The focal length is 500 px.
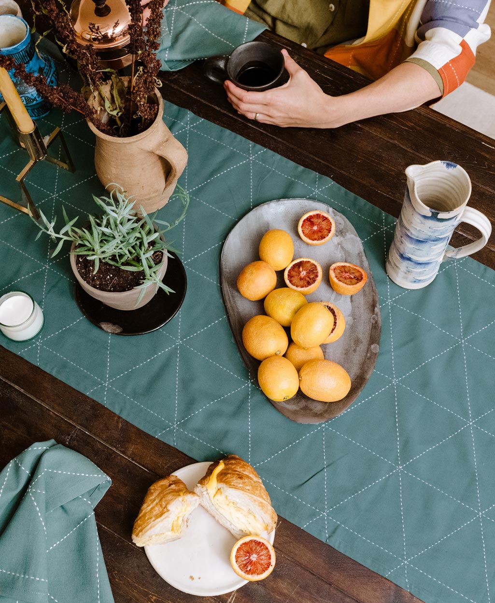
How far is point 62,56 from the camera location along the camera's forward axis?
110 centimetres

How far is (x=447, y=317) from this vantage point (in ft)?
3.12

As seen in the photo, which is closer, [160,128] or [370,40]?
[160,128]

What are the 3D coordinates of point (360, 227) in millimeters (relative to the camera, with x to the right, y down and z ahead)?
(232, -151, 1012)

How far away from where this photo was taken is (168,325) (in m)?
0.93

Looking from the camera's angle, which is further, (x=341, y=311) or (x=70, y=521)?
(x=341, y=311)

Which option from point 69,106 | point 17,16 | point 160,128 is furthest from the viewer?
point 17,16

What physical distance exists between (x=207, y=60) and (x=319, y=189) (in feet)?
1.18

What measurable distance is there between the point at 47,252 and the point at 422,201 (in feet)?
2.35

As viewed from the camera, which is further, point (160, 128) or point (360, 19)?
point (360, 19)

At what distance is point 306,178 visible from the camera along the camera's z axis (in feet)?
3.43

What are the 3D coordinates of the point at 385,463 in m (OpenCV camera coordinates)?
(0.24, 0.28, 0.85)

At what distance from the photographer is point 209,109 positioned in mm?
1093

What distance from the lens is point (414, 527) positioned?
818 millimetres

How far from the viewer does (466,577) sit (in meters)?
0.79

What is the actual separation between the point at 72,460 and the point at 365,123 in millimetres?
892

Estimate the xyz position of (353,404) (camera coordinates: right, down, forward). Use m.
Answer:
(0.19, 0.18, 0.89)

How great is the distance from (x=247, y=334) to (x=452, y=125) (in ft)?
2.19

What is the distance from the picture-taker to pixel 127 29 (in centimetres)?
83

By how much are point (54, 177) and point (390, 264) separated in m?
0.70

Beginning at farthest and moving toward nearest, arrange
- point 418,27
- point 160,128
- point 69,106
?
point 418,27 → point 160,128 → point 69,106

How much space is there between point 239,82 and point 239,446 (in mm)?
722

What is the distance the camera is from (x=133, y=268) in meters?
0.79
